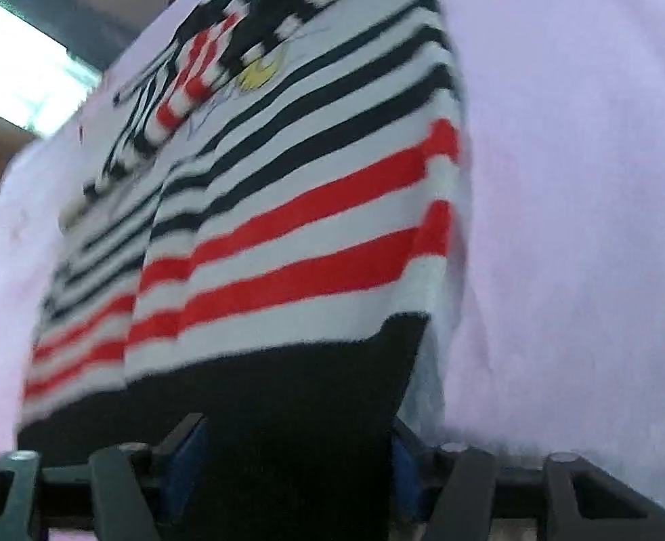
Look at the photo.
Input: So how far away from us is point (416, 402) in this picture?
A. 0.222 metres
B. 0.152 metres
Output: B
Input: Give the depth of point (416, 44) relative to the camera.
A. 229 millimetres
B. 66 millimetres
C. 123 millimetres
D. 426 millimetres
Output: A
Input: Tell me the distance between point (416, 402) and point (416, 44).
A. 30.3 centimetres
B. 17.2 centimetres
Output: B
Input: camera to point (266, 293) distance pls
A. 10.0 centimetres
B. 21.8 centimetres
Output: B
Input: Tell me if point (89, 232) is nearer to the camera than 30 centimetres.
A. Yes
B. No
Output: B
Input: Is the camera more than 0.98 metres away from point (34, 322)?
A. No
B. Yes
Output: A
